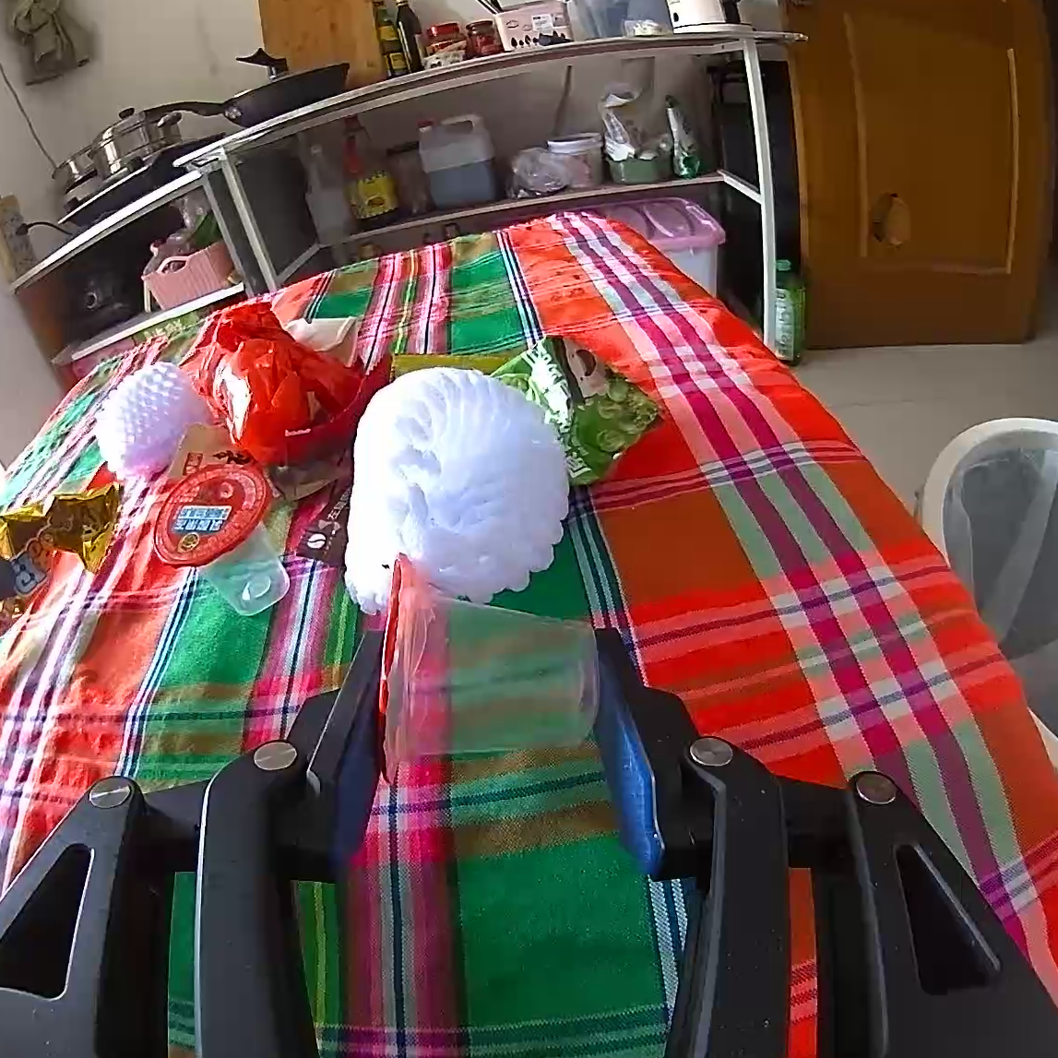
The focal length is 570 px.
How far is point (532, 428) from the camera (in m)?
0.15
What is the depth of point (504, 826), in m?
0.12
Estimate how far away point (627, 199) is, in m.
1.15
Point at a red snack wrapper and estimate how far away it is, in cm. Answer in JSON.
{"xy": [267, 386], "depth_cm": 20.9}
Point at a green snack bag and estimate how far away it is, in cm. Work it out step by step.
Position in the image: (600, 412)
Opposite edges: (537, 341), (621, 453)
Span in pixels = √((621 − 537)² + (453 − 341)²) = 140 px
Actual span ≈ 4.7 cm
Depth = focal length × actual span / span in pixels = 570 × 4.7 / 140 = 19.1 cm
